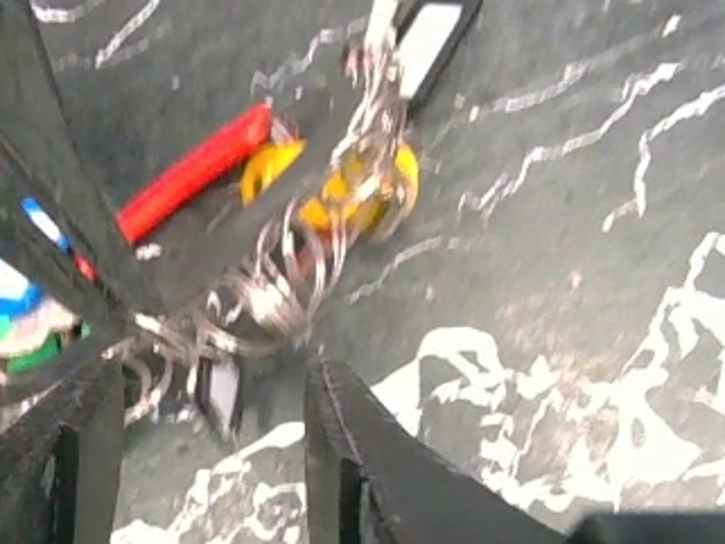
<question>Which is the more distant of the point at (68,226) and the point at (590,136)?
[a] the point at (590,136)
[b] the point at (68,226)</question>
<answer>a</answer>
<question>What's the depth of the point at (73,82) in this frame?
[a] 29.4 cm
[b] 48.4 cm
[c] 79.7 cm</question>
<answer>a</answer>
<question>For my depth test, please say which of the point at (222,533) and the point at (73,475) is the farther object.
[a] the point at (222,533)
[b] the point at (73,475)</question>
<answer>a</answer>
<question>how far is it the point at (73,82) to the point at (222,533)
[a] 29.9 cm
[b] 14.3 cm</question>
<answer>b</answer>
